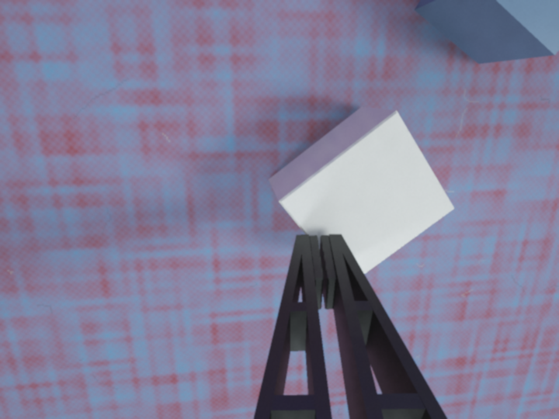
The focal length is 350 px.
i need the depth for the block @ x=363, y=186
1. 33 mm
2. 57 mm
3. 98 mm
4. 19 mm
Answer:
3
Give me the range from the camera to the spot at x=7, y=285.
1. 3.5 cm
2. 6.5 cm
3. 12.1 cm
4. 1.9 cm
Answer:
3
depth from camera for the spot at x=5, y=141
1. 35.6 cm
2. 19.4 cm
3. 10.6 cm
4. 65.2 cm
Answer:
3
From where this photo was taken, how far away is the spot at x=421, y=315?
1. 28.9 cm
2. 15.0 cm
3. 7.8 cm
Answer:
2
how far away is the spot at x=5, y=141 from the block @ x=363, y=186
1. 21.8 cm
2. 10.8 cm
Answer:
2
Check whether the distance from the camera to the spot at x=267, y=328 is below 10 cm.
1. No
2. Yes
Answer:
1
